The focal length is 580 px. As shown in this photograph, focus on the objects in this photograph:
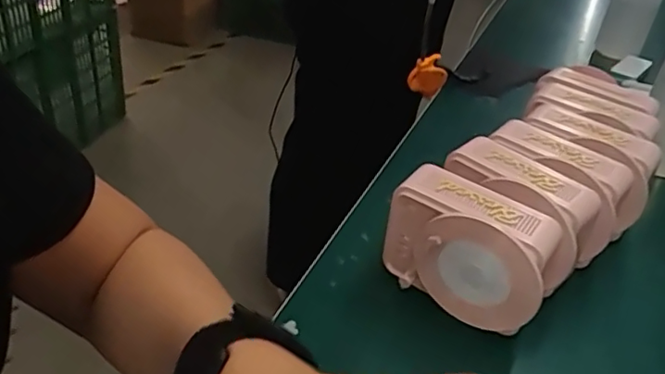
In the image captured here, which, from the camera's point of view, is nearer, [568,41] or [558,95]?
[558,95]

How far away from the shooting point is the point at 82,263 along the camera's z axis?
331 millimetres

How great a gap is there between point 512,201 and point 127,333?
295 millimetres

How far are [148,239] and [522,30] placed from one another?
1.027 metres

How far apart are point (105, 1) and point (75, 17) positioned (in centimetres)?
15.1

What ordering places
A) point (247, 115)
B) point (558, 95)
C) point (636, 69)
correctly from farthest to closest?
point (247, 115) → point (636, 69) → point (558, 95)

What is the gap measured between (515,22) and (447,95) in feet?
1.483

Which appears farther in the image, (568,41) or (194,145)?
(194,145)

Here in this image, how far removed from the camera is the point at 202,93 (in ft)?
7.414

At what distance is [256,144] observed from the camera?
2.122m

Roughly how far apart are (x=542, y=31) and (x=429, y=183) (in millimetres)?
856

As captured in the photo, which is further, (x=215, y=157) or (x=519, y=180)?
(x=215, y=157)

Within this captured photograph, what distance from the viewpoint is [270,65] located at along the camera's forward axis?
2.215m

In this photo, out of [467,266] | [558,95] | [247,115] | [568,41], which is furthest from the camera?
[247,115]

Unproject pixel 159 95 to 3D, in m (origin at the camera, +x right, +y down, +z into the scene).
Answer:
(-0.688, -0.364, 2.293)

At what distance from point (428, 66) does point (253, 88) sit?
1478 mm

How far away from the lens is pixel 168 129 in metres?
2.282

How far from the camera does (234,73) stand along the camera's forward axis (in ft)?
7.402

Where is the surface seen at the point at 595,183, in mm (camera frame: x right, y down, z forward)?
(217, -3, 474)

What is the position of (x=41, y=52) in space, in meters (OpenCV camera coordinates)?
(-0.842, -0.390, 1.664)

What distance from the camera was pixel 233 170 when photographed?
7.123ft

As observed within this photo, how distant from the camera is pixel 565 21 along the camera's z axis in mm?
1176

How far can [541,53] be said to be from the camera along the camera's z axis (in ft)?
3.858
